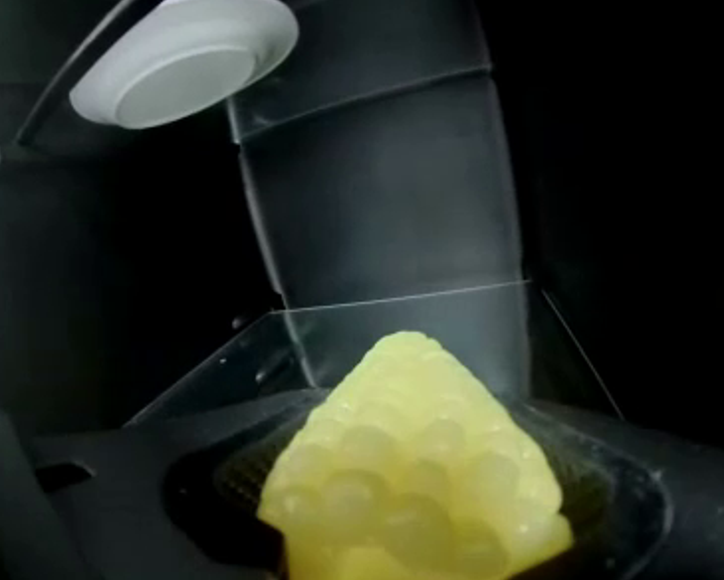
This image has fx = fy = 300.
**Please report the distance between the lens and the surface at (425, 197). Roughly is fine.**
0.27 meters

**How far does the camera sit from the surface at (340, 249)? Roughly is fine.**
0.32 meters

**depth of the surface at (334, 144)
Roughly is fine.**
0.28 meters

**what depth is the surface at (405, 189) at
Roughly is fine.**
0.27 meters

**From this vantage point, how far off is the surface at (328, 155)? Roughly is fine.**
0.28 meters

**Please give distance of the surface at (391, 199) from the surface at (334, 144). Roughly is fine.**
0.08 meters

